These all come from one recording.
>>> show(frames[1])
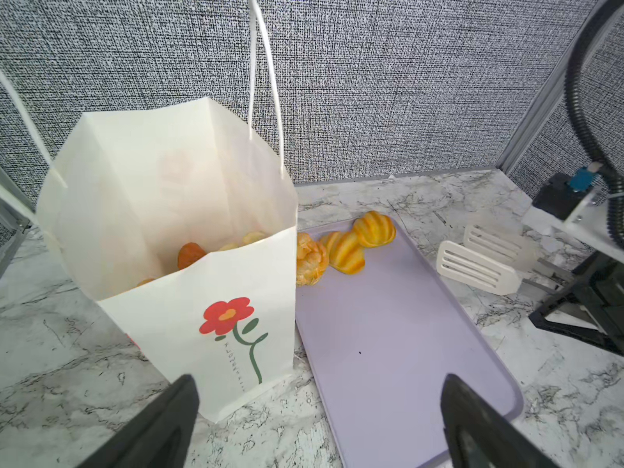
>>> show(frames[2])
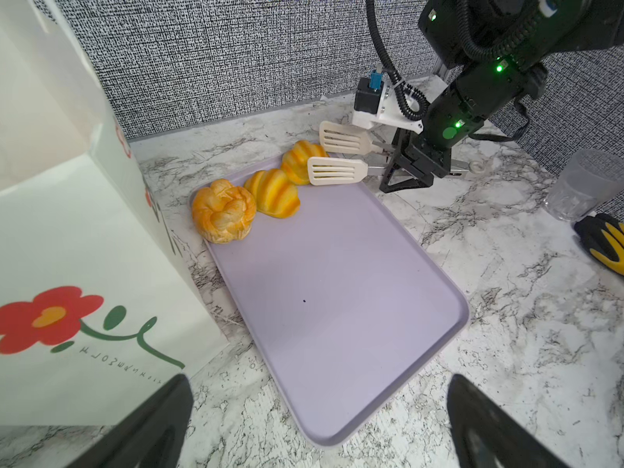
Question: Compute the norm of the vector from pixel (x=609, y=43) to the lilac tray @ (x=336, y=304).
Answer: Just about 32.6 cm.

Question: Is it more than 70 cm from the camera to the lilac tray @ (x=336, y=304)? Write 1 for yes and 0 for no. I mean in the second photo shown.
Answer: 0

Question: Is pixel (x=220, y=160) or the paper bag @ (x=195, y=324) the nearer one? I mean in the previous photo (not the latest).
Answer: The paper bag @ (x=195, y=324) is nearer.

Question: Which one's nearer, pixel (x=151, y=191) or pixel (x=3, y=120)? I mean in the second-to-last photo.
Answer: Pretty sure it's pixel (x=151, y=191).

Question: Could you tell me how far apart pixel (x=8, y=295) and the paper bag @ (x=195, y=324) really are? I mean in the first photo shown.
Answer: It comes to 43.8 cm.

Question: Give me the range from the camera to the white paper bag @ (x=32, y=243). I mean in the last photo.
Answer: I'd estimate 9.5 cm.

